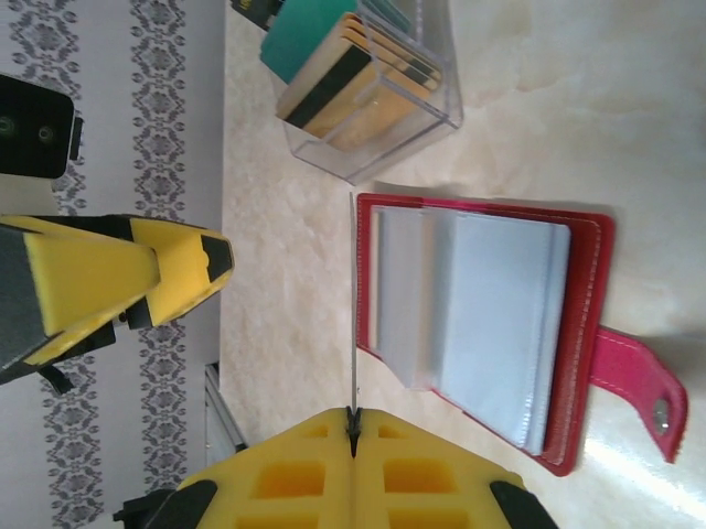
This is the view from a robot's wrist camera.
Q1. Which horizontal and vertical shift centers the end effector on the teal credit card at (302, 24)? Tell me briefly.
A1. The move is 2.7cm left and 9.0cm up.

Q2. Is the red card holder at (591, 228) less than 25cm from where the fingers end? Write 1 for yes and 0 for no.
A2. 1

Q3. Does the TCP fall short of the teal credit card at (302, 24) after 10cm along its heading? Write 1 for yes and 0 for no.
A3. 1

